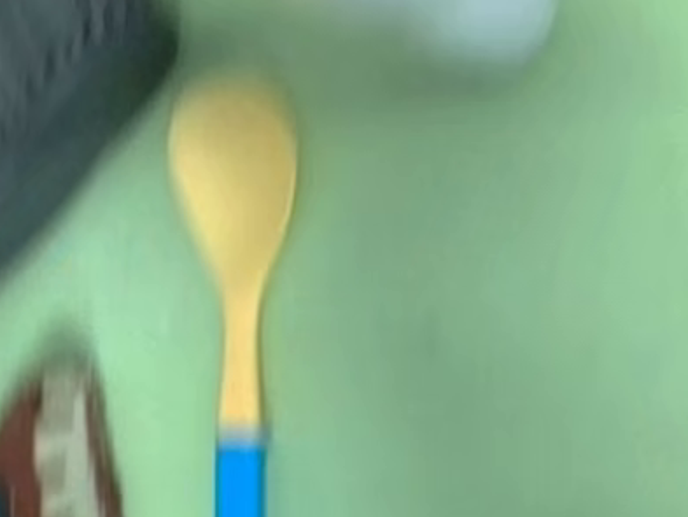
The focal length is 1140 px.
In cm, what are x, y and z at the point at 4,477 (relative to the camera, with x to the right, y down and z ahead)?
(-9.9, 6.3, 32.0)

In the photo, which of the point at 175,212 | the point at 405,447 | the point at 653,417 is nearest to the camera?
the point at 653,417

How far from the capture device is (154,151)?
1.163ft

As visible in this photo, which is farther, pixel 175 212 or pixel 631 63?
pixel 175 212

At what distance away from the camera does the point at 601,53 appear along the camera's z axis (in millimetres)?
309

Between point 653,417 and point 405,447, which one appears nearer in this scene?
point 653,417

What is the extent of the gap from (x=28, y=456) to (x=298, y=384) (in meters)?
0.081

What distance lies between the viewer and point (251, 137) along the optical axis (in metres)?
0.334

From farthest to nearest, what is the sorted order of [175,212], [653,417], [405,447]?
[175,212], [405,447], [653,417]

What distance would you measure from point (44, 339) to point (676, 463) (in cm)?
19.6

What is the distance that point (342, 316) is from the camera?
0.333 meters

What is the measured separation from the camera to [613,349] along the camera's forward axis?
309 mm

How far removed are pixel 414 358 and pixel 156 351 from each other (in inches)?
3.26

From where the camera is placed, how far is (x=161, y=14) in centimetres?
32.7

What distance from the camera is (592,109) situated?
31.0cm

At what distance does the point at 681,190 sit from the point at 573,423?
0.067 meters

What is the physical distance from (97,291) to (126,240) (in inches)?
0.78

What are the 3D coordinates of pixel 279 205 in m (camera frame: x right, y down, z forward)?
(-0.020, -0.015, 0.333)

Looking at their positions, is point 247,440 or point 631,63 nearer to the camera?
point 631,63

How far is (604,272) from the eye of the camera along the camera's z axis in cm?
30.9

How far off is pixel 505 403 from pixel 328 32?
0.117 metres

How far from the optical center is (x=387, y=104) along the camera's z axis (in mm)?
329

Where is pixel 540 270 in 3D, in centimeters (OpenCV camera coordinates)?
(5.1, 0.3, 31.5)
